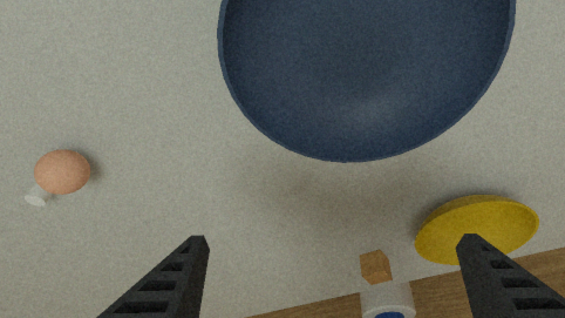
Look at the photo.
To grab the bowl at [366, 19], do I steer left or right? right
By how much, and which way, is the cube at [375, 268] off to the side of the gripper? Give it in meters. right 0.075 m
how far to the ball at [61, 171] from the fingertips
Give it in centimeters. around 26.3 cm
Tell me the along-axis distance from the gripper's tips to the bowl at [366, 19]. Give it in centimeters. around 14.7 cm
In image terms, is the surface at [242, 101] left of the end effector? yes
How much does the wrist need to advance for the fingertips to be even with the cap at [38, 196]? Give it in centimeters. around 13.6 cm
